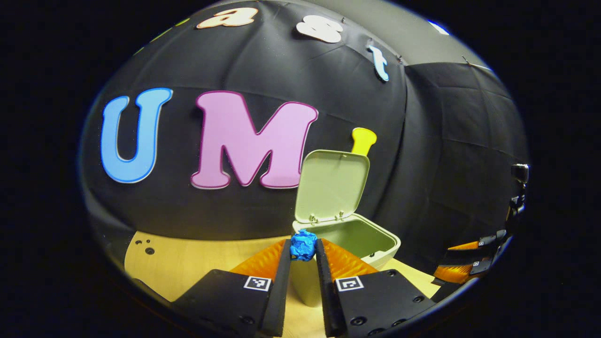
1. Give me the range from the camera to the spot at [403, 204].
71.9 centimeters.
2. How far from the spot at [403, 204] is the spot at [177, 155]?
104.9 centimeters.
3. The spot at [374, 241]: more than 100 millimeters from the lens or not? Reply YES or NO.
YES.
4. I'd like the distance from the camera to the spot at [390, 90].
59.6 centimeters.
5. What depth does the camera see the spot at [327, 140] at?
50.7 centimeters.
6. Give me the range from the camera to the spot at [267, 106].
38.0 centimeters.
